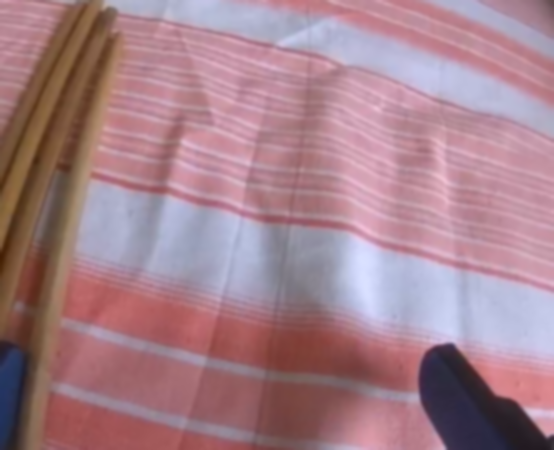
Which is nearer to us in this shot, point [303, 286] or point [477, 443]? point [477, 443]
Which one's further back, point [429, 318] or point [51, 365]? point [429, 318]
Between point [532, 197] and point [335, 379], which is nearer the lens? point [335, 379]
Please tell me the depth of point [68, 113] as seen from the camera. about 14.6 cm
